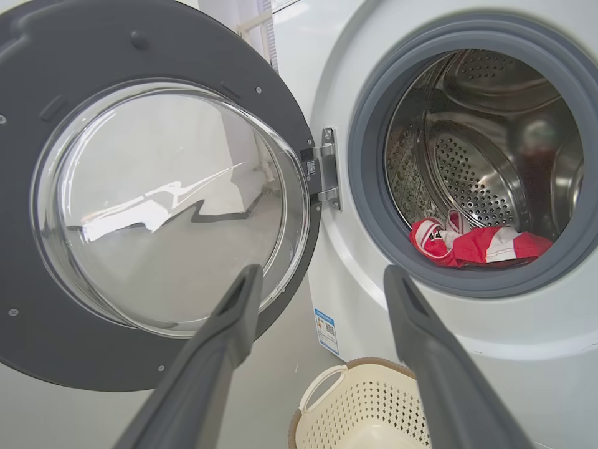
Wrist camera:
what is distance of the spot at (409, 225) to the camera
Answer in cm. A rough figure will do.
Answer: 57 centimetres.
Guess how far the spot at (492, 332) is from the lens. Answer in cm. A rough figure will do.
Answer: 40 centimetres.
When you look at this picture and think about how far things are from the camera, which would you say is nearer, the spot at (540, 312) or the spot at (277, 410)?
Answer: The spot at (540, 312).
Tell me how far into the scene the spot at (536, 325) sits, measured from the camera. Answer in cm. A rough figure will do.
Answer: 35 centimetres.
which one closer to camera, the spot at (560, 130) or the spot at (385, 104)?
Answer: The spot at (385, 104).
